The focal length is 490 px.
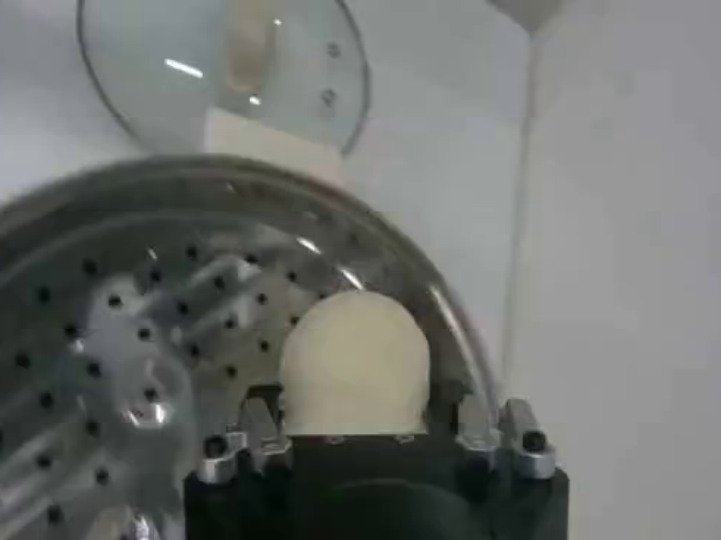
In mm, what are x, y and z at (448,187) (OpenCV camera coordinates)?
(99, -94, 561)

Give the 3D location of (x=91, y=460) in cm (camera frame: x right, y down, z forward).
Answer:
(-13.2, 9.3, 22.9)

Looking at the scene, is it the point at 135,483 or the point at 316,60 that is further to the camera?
the point at 316,60

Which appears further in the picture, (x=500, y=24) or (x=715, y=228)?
(x=500, y=24)

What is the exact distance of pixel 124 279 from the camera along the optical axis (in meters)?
0.252

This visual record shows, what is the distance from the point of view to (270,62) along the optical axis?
47.7cm

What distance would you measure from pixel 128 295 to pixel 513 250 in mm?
460

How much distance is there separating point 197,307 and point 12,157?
9.46 inches

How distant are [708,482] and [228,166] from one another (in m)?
0.423

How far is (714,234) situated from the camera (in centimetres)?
42.9

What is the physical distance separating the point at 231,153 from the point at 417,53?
40.6 centimetres

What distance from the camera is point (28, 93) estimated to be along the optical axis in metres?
0.388

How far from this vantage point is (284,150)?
25.7 centimetres

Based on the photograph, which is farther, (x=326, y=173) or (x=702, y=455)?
(x=702, y=455)

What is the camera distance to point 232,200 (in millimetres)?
265

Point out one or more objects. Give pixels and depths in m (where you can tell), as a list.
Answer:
- cream bun [354,361]
- silvery steamer [40,367]: 0.225 m

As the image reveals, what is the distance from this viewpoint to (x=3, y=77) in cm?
38.2

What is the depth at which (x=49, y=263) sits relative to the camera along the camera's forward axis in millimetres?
236
